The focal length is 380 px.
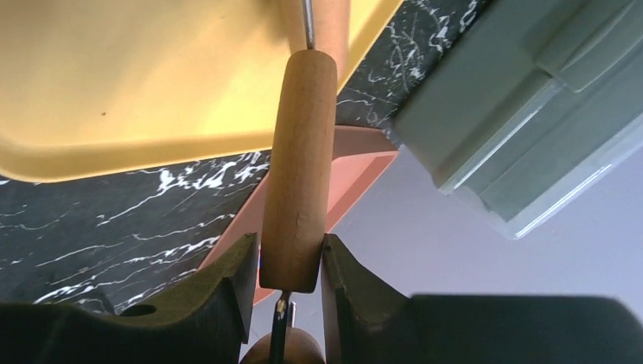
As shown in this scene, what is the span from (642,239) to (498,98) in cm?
35.0

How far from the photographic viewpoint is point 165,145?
0.20 meters

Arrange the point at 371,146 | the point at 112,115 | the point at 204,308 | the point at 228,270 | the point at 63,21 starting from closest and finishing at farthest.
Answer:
the point at 204,308, the point at 228,270, the point at 63,21, the point at 112,115, the point at 371,146

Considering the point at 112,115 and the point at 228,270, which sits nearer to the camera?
the point at 228,270

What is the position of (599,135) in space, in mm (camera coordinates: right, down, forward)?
(291, -49, 401)

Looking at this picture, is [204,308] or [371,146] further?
[371,146]

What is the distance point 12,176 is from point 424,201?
0.63 meters

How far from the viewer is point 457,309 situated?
3.3 centimetres

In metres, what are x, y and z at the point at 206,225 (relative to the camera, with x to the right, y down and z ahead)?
(-0.104, 0.039, 0.334)

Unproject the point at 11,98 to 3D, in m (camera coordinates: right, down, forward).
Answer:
(-0.108, -0.029, 0.126)

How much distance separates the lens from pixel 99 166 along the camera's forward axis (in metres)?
0.17

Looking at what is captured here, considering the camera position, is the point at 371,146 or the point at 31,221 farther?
the point at 371,146

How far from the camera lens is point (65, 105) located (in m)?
0.14

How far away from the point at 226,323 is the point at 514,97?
420 mm

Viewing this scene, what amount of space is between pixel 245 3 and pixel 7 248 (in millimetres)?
169

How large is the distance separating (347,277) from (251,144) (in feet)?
0.60

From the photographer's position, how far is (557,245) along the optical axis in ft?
1.97

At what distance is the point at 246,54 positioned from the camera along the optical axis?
0.20 meters

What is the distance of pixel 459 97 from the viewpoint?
445 mm

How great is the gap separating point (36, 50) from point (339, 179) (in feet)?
1.24

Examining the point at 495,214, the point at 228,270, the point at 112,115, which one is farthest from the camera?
the point at 495,214

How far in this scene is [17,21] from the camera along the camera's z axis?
0.369 feet

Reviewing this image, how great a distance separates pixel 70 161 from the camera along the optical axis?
15.8 cm
